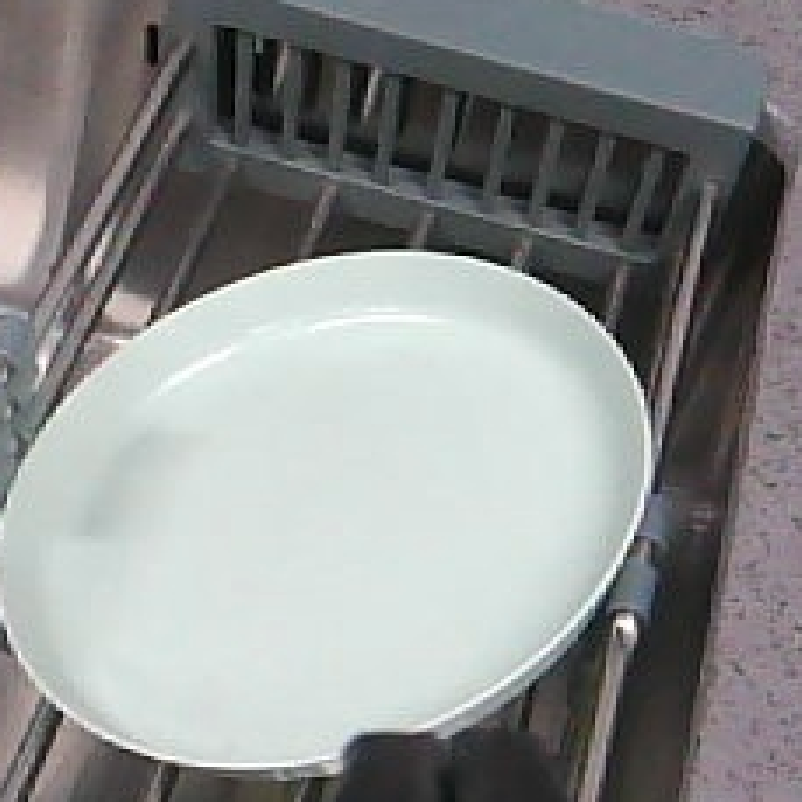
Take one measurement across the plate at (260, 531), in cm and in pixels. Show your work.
Real size ≈ 18.0 cm
Opposite edges: (1, 613), (646, 411)
Apparent size = √((646 − 1)² + (613 − 411)²) = 676 px
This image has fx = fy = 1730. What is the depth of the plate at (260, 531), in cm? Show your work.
Distance from the camera = focal length × real size / apparent size = 1730 × 18.0 / 676 = 46.1 cm
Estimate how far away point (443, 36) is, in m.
0.538
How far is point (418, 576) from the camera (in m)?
0.461
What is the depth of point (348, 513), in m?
0.483
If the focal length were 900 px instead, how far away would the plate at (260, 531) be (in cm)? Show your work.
Distance from the camera = focal length × real size / apparent size = 900 × 18.0 / 676 = 24.0 cm
